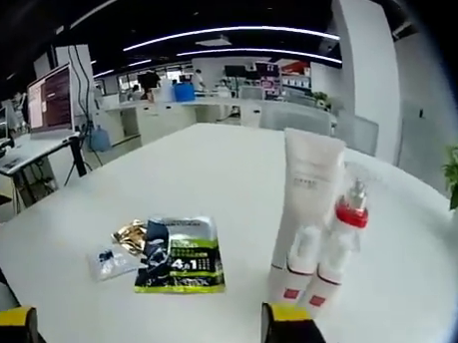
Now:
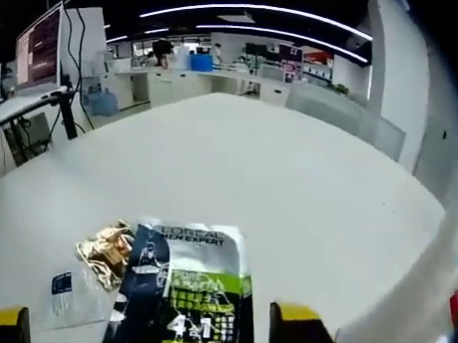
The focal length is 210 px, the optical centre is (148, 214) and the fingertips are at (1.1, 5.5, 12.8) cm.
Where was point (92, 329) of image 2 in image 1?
[129, 275]
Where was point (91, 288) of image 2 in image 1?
[125, 255]
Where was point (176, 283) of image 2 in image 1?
[174, 245]
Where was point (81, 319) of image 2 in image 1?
[121, 271]
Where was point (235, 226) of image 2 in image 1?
[209, 216]
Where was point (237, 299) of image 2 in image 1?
[210, 250]
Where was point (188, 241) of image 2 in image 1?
[178, 226]
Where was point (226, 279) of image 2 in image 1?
[202, 242]
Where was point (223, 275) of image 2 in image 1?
[201, 240]
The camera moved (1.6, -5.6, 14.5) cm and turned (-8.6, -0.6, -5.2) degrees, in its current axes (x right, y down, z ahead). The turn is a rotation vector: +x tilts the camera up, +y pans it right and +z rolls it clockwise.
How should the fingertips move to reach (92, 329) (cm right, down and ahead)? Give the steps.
Same point in image 1: (129, 275)
Lens distortion: too large to triangulate
Depth by eye: about 14.9 cm
Right of the camera: about -4.6 cm
Down from the camera: about 9.4 cm
From the fingertips = (right, down, depth) - fingertips = (-4.6, 9.4, 14.9) - (1.1, 5.5, 12.8) = (-5.7, 3.9, 2.1) cm
Between the fingers? no
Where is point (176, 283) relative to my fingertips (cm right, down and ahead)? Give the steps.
Same point in image 1: (174, 245)
Lens distortion: small
With the camera's turn undone = (174, 245) rotated by (8.6, 0.6, 5.2) degrees = (174, 216)
Shift in y = 216 - 283 = -67 px
Pixels from centre = 216 - 214 = 2 px
Depth = (focal length * move down - pixels from centre * move ahead) / shift = (210 * (-5.6) - 2 * 14.5) / (-67) = (-1176 - 29) / (-67) = -1205 / (-67) = 18.0 cm
Right of the camera: about 2.5 cm
Down from the camera: about 6.2 cm
From the fingertips = (right, down, depth) - fingertips = (2.5, 6.2, 18.0) - (1.1, 5.5, 12.8) = (1.4, 0.7, 5.2) cm
Between the fingers? no
